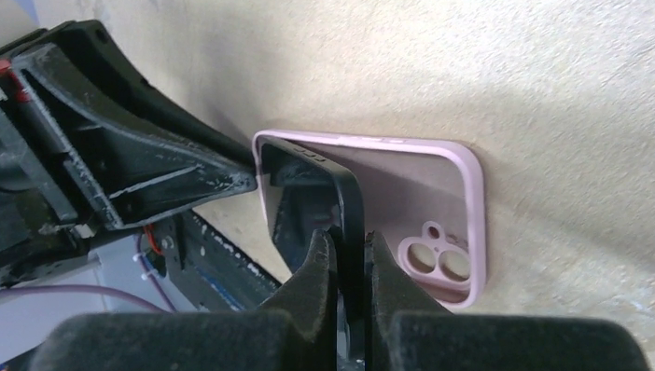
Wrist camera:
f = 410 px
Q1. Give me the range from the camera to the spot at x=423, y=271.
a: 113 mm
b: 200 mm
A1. b: 200 mm

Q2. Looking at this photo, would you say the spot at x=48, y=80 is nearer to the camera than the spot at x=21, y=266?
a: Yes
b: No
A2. a: Yes

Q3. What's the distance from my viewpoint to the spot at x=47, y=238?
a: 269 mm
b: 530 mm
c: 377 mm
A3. c: 377 mm

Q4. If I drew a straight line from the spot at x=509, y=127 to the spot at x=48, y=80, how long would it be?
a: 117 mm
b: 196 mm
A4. b: 196 mm

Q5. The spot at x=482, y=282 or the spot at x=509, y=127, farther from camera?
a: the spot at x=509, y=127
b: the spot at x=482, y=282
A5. b: the spot at x=482, y=282

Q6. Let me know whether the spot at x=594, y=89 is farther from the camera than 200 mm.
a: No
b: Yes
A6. a: No

